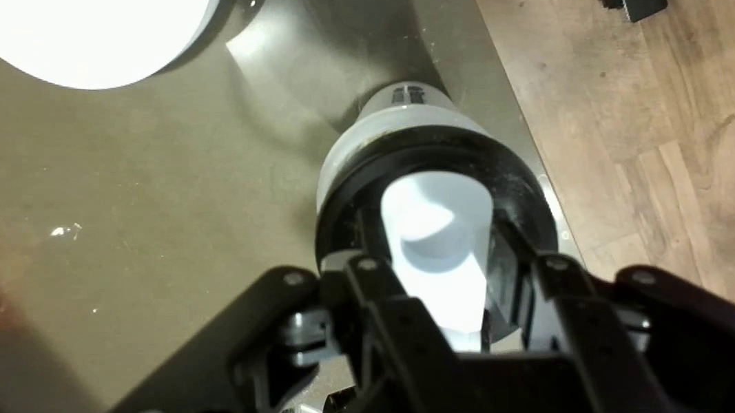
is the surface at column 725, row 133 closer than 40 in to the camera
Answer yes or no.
No
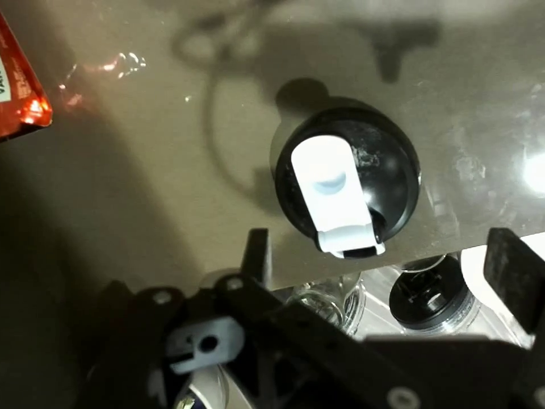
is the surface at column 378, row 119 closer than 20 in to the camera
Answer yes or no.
Yes
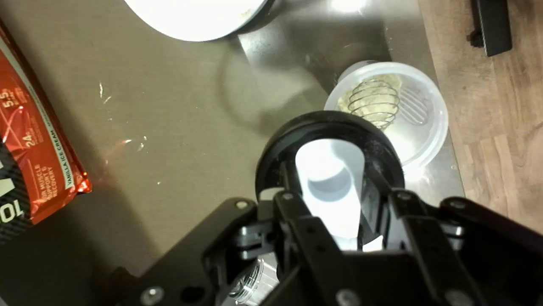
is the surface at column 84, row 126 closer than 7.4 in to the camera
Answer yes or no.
No
